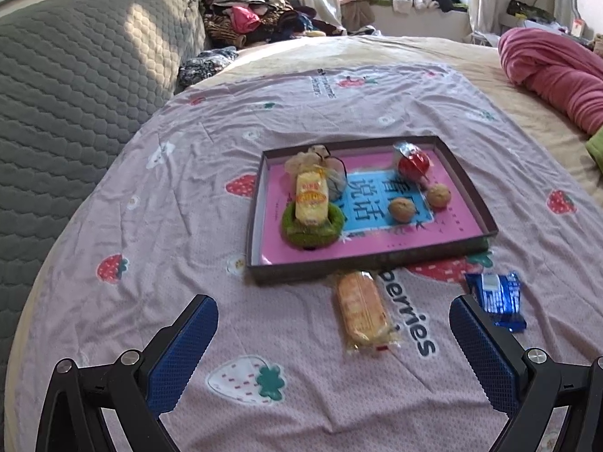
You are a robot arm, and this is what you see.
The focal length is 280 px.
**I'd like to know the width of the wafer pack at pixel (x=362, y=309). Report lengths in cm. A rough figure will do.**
roughly 4 cm

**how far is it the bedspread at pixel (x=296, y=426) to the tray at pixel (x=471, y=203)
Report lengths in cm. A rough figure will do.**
roughly 35 cm

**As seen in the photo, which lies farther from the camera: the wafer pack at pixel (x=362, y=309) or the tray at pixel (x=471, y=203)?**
the tray

